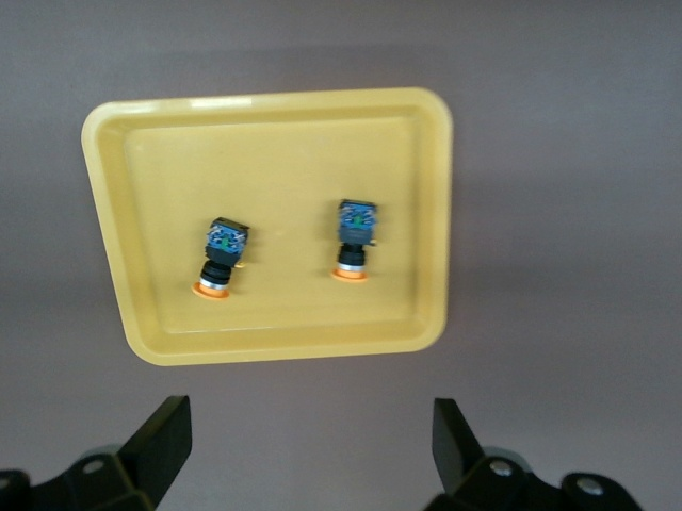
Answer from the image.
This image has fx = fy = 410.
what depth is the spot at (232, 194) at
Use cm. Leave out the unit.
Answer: 41.5
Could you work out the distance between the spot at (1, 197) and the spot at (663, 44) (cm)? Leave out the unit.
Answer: 66.0
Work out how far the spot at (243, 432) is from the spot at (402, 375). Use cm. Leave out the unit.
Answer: 20.5
